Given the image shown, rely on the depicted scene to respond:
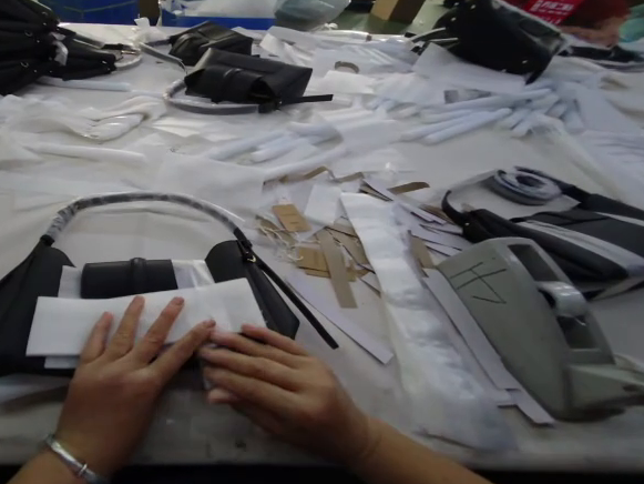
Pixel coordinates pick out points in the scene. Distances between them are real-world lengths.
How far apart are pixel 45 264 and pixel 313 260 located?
0.352 metres

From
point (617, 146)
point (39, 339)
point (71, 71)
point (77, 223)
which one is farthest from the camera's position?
point (617, 146)

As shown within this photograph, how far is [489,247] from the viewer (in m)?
0.526

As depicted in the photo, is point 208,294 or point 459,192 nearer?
point 208,294

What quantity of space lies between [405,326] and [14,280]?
1.474 ft

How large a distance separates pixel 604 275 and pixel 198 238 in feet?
1.573

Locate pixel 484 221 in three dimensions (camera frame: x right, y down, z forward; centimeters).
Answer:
(21.8, -4.8, 63.2)

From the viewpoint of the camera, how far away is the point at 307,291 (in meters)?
0.496

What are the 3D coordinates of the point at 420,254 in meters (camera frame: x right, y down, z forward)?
(0.126, 0.018, 0.592)

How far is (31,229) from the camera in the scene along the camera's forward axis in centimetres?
39.6

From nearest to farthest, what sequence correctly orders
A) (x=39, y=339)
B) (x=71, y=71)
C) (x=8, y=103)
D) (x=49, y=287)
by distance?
(x=39, y=339), (x=49, y=287), (x=8, y=103), (x=71, y=71)

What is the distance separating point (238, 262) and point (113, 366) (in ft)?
0.623

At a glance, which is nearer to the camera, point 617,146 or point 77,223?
point 77,223

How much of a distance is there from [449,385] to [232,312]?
9.54 inches

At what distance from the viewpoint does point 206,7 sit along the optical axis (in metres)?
1.330

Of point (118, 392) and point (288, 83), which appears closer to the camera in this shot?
point (118, 392)

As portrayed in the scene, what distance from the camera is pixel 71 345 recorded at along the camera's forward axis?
28.2 cm

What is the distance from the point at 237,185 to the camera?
56.0cm

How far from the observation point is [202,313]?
0.347 meters

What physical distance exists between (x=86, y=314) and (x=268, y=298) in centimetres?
19.2

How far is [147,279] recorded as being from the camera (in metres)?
0.367

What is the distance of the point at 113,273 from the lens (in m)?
0.357

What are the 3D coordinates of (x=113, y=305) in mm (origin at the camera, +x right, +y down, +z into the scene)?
(-207, 93, 324)
